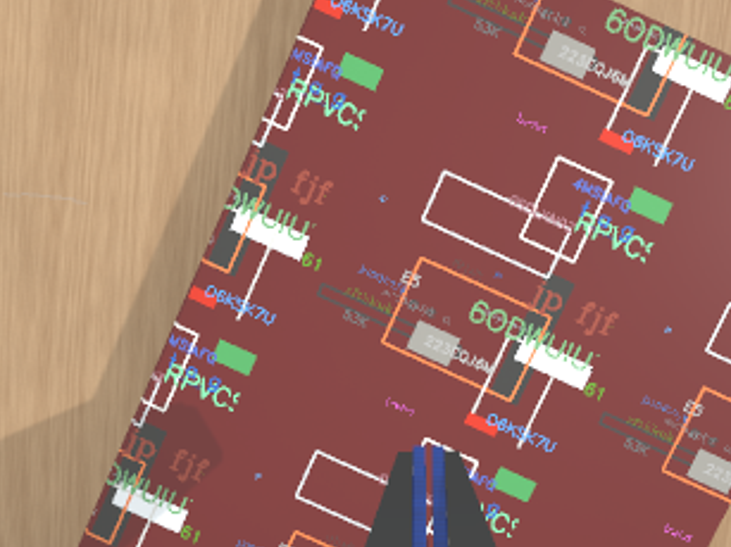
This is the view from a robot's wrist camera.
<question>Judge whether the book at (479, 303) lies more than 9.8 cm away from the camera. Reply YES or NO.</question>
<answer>YES</answer>
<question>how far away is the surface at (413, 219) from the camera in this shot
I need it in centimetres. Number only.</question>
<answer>17.3</answer>
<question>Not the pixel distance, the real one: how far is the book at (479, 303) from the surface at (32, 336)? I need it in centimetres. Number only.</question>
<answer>12.8</answer>
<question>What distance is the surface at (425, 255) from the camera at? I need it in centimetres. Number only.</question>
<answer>17.3</answer>
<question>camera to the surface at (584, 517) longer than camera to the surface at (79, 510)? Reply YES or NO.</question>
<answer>NO</answer>
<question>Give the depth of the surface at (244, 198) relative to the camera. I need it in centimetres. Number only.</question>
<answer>17.8</answer>
